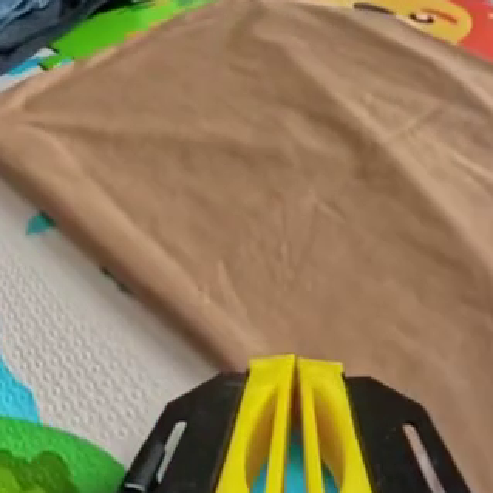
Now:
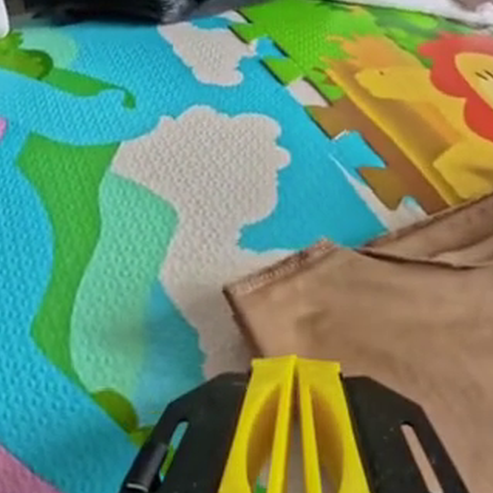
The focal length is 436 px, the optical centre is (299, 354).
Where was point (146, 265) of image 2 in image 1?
out of view
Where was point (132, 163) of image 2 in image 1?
out of view
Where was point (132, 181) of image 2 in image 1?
out of view
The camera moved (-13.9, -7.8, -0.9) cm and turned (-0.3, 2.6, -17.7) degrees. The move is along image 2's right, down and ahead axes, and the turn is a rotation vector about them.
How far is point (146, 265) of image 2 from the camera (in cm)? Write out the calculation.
Same point in image 1: out of view, so can't triangulate
Estimated depth ≈ 26.4 cm
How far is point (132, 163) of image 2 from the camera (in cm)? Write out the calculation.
Same point in image 1: out of view, so can't triangulate
Estimated depth ≈ 29.7 cm
